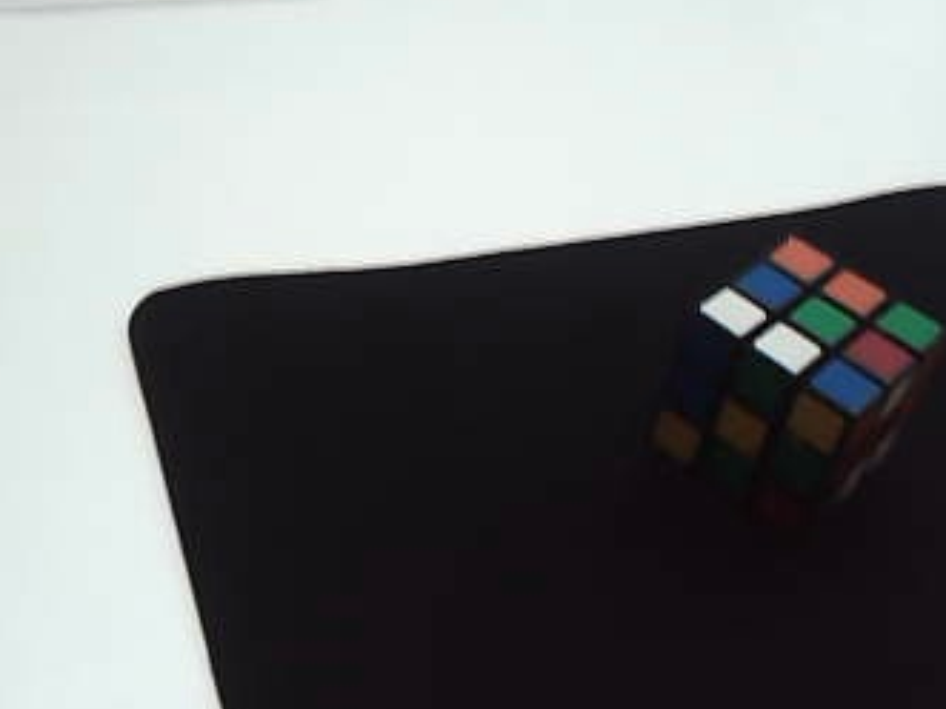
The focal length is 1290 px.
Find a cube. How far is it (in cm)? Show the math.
Location: (798, 375)
Opposite edges: (727, 488), (856, 272)
Apparent span = sqrt((856 - 727)^2 + (488 - 272)^2) = 252 px
Real span ≈ 7.7 cm
Depth = focal length * real span / apparent span = 1290 * 7.7 / 252 = 39.4 cm
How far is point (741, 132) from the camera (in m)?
0.565
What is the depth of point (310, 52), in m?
0.570
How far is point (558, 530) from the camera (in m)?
0.390
